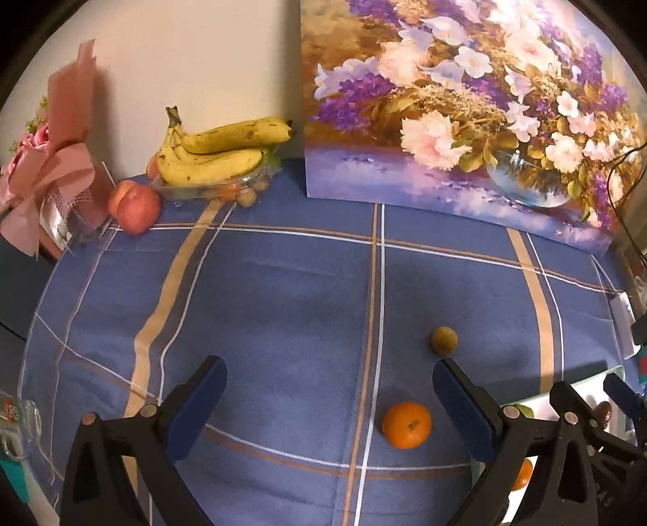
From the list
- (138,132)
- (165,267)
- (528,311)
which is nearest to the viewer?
(528,311)

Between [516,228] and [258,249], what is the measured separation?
0.359 meters

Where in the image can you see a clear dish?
(210, 188)

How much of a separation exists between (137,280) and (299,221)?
0.226 m

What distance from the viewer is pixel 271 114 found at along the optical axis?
0.291 m

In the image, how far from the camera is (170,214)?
0.313 meters

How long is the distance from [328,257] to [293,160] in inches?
8.11

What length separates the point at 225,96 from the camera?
26.2 centimetres

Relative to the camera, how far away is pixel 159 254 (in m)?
0.272

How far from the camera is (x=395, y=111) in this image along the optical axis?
0.696 feet

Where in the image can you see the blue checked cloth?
[283, 283]

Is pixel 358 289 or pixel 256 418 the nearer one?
pixel 256 418

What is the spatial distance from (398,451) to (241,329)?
0.583 feet

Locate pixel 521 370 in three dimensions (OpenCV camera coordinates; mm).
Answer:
(199, 88, 185)

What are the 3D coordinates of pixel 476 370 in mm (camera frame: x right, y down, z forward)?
(141, 81, 192)

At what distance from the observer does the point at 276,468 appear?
0.523 feet

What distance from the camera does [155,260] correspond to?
267 mm

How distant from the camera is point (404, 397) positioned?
0.615 feet

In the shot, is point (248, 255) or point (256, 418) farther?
point (248, 255)
